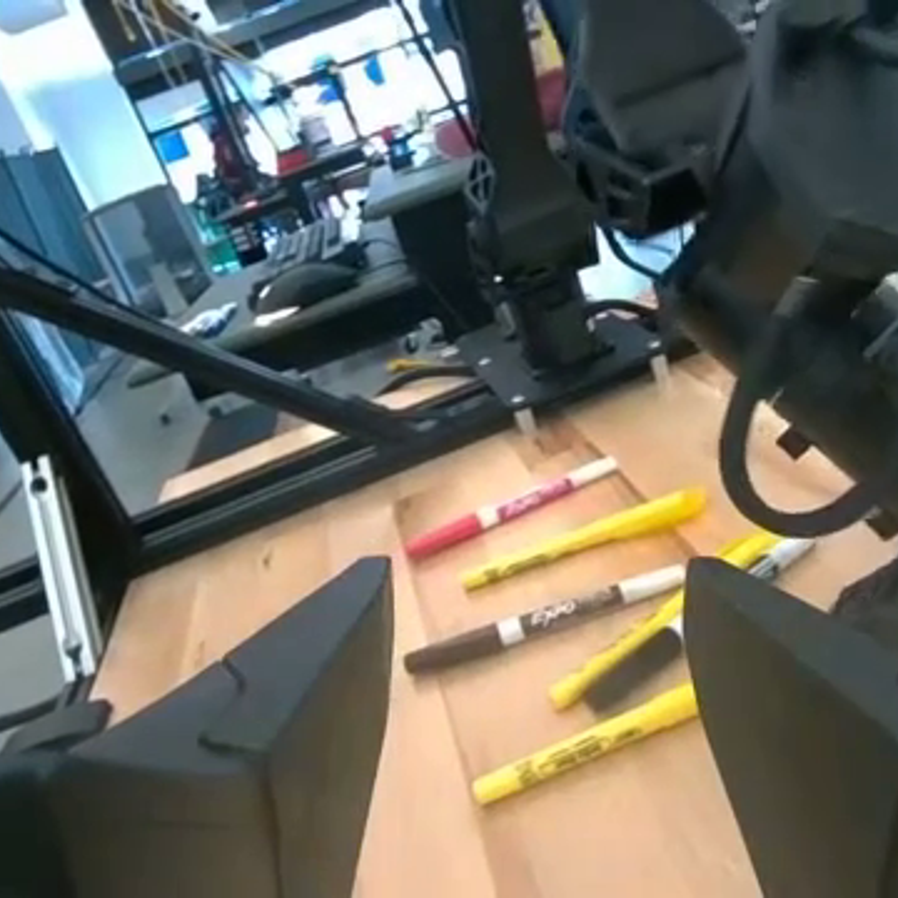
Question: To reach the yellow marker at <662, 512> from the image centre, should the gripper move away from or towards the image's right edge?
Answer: towards

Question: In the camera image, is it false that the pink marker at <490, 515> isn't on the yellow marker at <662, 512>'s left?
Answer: yes

